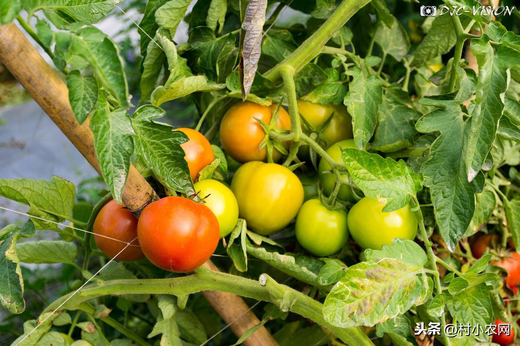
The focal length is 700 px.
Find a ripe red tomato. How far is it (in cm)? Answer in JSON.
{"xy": [177, 234], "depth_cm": 56.0}
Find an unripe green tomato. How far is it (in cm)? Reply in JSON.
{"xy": [267, 195], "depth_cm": 64.3}
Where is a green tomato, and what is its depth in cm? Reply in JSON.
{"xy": [379, 224], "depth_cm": 61.9}
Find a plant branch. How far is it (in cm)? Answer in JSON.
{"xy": [216, 285], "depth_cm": 62.0}
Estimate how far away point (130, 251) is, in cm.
62.3
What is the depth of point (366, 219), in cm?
62.5
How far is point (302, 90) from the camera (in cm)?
69.3
